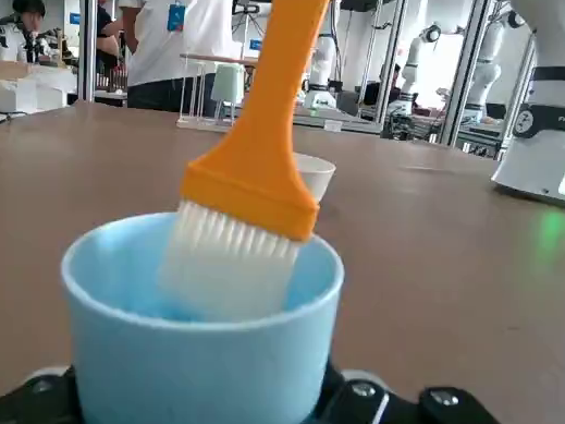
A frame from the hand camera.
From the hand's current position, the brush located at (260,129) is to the right.
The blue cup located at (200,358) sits 3.3 inches from the gripper's fingertips.
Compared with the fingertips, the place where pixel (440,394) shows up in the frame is lower.
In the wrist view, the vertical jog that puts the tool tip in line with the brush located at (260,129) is 2.9 inches up.
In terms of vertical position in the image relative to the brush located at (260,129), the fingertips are further down.
